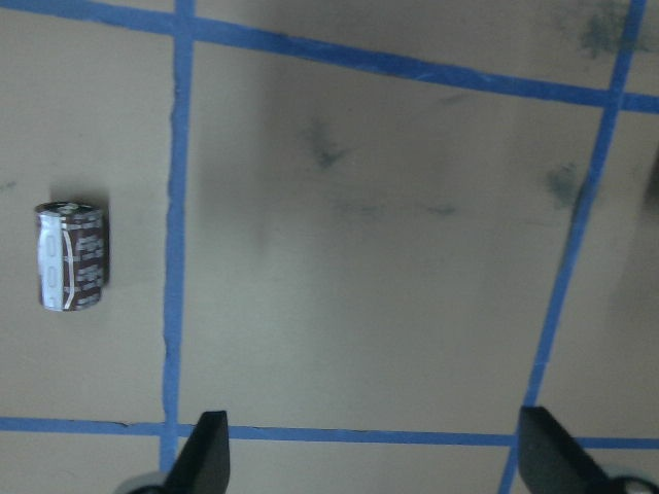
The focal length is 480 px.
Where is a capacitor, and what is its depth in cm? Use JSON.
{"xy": [69, 246], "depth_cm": 23.2}
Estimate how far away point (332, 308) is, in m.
0.29
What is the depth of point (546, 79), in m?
0.27
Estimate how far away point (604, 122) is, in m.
0.28
